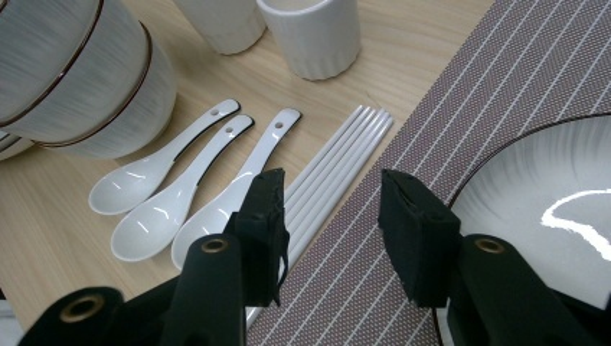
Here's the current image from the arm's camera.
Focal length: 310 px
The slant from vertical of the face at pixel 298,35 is 2 deg.
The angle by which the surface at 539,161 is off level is 43 deg.
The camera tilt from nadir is 26 deg.
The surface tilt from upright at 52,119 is 0 deg.
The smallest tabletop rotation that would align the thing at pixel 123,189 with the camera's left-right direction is 46 deg.
